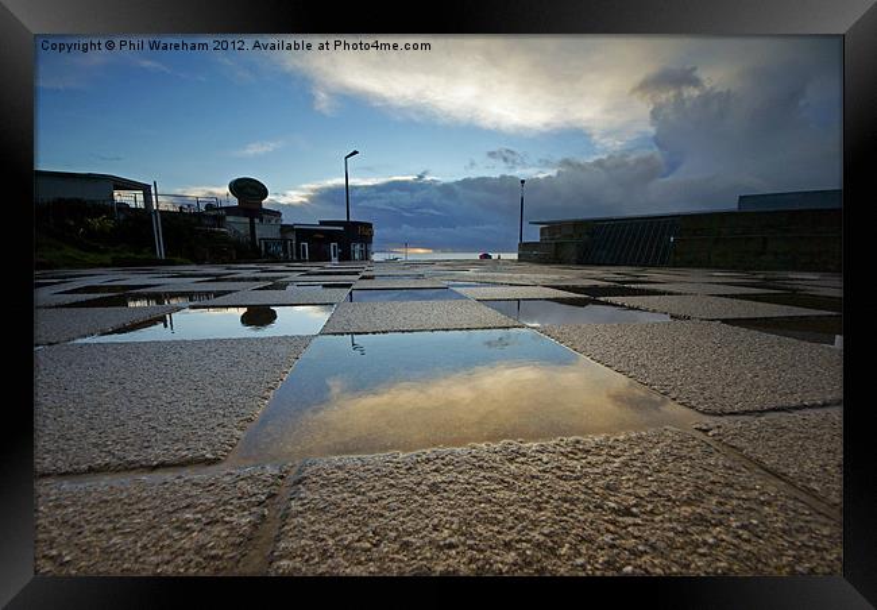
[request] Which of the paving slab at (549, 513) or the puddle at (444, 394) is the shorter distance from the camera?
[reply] The paving slab.
